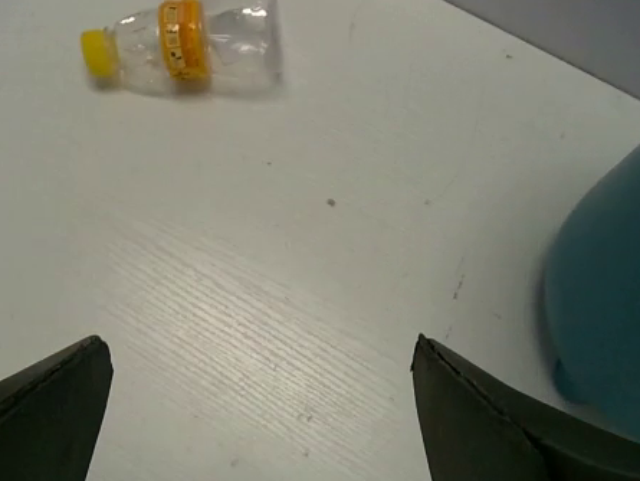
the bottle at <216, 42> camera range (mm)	413
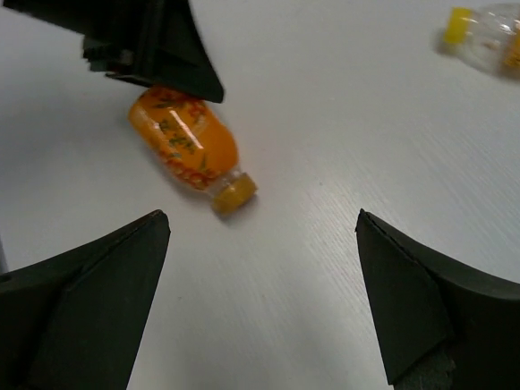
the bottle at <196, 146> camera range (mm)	270
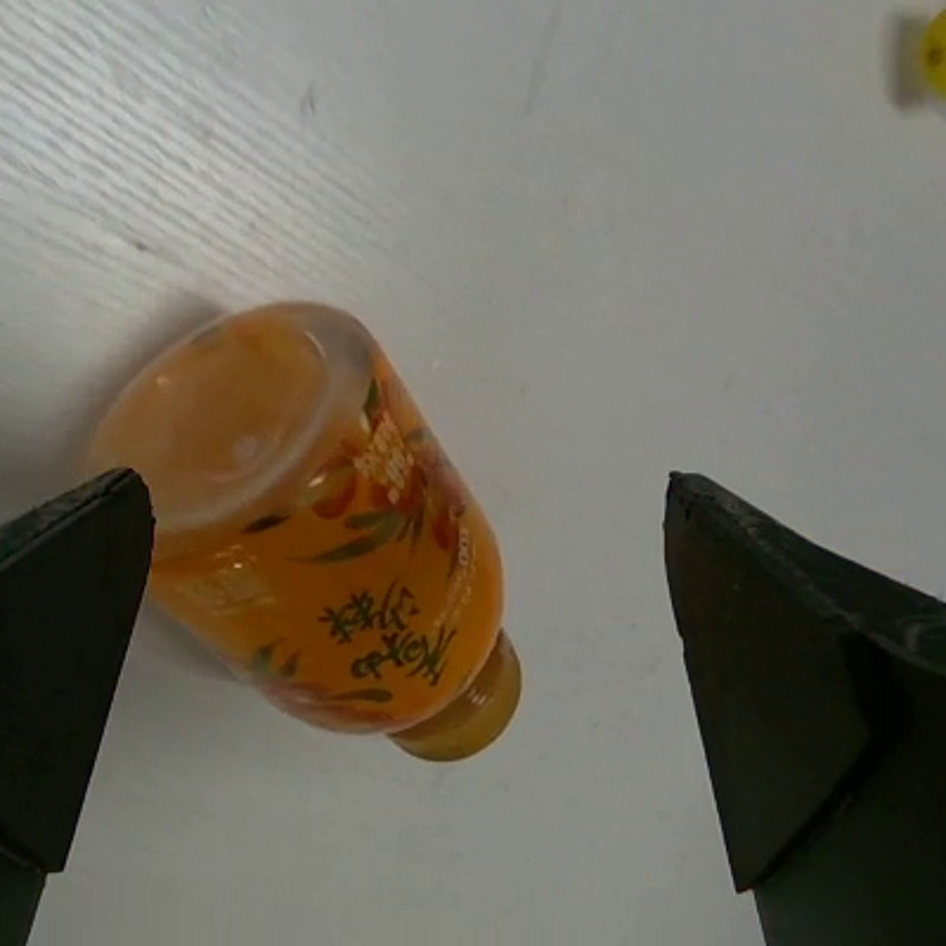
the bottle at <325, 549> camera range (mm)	156
